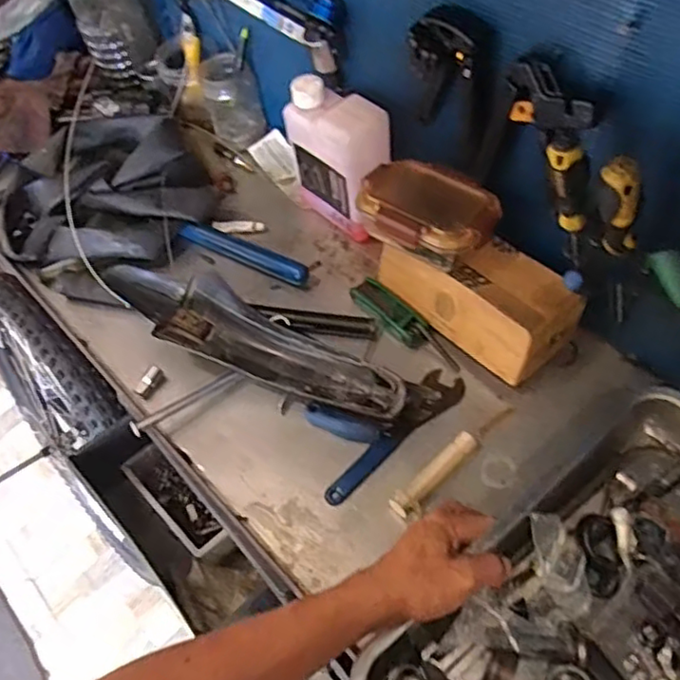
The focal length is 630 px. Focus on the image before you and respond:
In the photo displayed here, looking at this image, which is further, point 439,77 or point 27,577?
point 27,577

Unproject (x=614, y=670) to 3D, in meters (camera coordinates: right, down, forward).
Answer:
(0.214, 0.257, 0.494)

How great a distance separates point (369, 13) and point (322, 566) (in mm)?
565

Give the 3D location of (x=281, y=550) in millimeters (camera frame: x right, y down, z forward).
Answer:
(-57, 204, 615)

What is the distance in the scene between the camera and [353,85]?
2.376 ft

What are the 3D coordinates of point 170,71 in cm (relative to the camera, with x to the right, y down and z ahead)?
(-24.4, -38.6, 91.0)

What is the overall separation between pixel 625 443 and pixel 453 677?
263mm

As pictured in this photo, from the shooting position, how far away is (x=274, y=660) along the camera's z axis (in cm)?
41.6

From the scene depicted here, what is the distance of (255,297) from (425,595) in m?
0.443

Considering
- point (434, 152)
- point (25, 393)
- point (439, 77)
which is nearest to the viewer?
point (439, 77)

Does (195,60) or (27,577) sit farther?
(27,577)

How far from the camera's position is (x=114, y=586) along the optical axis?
1450 mm

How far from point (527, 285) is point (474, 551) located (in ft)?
0.912

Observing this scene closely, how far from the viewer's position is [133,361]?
0.773 meters

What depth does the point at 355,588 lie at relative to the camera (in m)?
0.461

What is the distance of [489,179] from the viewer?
643mm

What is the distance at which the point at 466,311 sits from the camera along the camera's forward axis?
0.673 metres

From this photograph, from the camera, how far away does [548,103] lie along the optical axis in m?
0.540

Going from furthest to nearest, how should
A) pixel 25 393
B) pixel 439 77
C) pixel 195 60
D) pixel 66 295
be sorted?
pixel 25 393
pixel 195 60
pixel 66 295
pixel 439 77

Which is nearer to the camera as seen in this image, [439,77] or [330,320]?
[439,77]

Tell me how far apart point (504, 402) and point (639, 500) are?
0.541 ft

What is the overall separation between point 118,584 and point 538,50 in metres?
1.389

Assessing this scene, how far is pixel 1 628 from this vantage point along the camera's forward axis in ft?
4.849
